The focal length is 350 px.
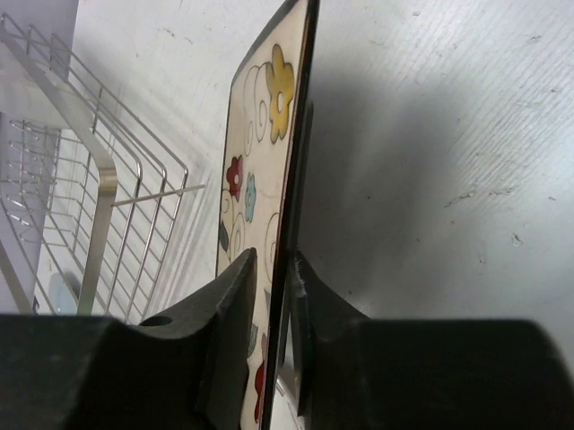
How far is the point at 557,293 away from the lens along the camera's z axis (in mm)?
180

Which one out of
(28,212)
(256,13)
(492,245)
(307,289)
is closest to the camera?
(307,289)

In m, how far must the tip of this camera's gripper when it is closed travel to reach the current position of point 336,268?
0.127

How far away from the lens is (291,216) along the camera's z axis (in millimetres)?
135

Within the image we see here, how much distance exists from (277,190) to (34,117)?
0.371 m

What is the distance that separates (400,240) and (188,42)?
28.0 centimetres

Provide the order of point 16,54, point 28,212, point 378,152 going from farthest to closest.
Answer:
point 28,212
point 16,54
point 378,152

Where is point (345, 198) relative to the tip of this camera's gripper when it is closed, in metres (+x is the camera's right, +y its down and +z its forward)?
(0.048, -0.032, 0.105)

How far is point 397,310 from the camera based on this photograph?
0.785 feet

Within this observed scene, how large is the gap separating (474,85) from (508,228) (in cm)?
8.1

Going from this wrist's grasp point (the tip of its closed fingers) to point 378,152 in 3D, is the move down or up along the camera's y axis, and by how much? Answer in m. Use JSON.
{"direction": "up", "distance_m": 0.062}

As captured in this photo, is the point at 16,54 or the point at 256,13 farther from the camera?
the point at 16,54

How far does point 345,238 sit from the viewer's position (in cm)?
25.8

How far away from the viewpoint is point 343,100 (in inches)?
9.66

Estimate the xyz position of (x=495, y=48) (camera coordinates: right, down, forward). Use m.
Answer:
(0.110, -0.091, 0.184)

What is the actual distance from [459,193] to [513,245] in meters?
0.040

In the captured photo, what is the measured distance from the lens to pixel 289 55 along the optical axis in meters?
0.136

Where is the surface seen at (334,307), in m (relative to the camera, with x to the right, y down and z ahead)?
(0.012, 0.022, 0.087)

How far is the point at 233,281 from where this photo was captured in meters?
0.105

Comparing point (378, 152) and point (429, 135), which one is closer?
point (429, 135)

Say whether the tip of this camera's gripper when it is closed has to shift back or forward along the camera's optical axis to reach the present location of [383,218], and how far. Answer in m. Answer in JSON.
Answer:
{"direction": "forward", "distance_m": 0.088}

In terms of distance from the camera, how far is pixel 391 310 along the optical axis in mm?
242

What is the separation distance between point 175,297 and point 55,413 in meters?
0.415

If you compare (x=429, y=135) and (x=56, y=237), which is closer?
(x=429, y=135)

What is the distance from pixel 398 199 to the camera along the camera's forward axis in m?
0.229

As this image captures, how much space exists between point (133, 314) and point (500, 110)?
492 millimetres

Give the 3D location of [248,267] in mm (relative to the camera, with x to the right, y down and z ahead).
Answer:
(-14, 17, 124)
